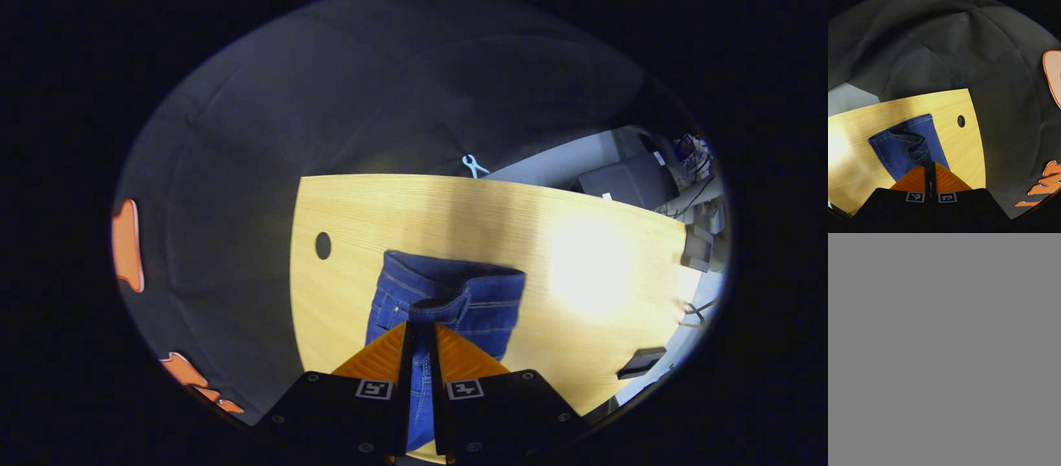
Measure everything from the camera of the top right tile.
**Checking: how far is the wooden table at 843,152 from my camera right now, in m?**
0.151

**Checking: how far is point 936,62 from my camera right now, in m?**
0.565

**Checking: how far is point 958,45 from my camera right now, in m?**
0.421

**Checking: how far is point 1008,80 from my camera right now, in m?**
0.371

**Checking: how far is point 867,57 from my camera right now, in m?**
0.437

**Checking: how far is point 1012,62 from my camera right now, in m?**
0.319

